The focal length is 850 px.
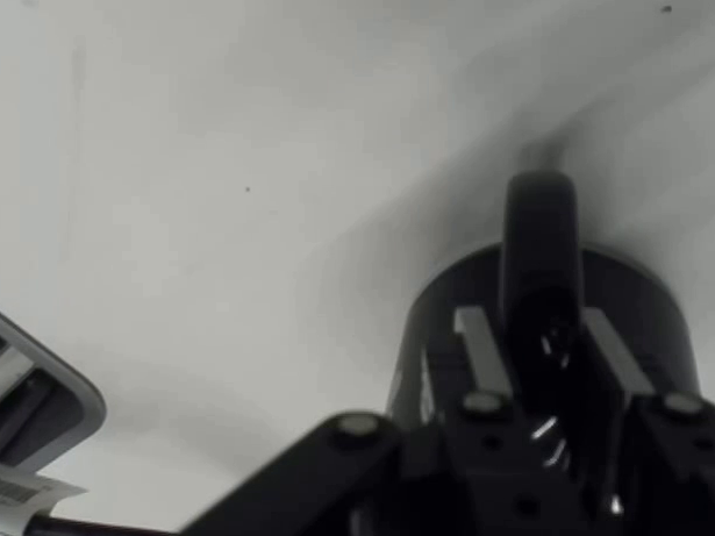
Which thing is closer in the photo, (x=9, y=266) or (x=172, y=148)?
(x=172, y=148)

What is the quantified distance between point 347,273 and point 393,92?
59 millimetres

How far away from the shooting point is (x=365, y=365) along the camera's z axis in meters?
0.270

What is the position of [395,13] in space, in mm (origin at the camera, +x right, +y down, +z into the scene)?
(9, -61, 204)

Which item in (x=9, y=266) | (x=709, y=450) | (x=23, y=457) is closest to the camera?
(x=709, y=450)

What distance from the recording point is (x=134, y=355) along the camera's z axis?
284mm

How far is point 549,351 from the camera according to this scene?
0.161 meters

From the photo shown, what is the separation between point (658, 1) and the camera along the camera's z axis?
0.193m

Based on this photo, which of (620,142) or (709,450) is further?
(620,142)

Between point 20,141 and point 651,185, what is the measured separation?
0.567 ft

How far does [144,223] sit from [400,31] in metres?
0.097

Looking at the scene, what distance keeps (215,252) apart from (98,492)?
0.132 meters

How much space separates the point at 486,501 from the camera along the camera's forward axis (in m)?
0.100

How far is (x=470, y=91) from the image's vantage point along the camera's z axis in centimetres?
21.2

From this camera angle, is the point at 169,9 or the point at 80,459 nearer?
the point at 169,9

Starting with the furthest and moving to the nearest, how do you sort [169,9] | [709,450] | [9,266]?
[9,266], [169,9], [709,450]

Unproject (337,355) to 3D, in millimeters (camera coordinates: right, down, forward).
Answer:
(-6, 28, 269)

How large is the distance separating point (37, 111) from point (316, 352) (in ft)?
0.354

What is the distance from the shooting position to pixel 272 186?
0.237 metres

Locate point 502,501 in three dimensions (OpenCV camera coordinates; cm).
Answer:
(1.7, 2.7, 9.9)

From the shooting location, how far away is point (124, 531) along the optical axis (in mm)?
266

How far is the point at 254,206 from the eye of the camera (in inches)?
9.51
